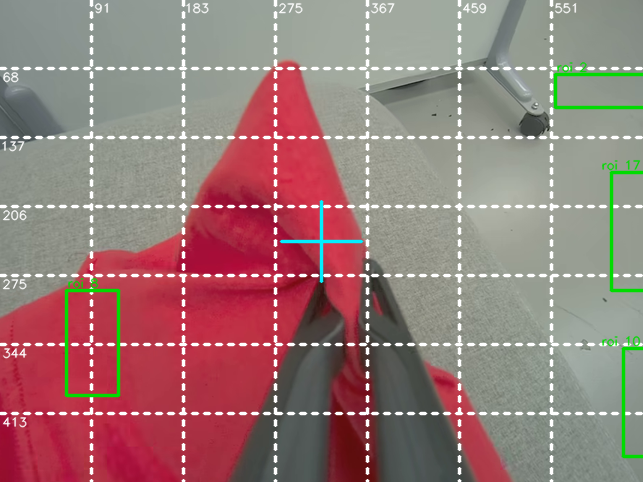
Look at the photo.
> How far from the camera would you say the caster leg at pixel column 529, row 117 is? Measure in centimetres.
~82.1 centimetres.
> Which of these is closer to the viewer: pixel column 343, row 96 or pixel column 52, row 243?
Pixel column 52, row 243.
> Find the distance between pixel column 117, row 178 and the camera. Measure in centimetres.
~26.8 centimetres.
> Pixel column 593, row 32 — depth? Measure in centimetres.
~106.1 centimetres.
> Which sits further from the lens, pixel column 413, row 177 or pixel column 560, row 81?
Pixel column 560, row 81.
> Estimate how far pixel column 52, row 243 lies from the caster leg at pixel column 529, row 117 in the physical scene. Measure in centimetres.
~94.0 centimetres.
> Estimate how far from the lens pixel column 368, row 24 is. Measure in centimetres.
~61.5 centimetres.
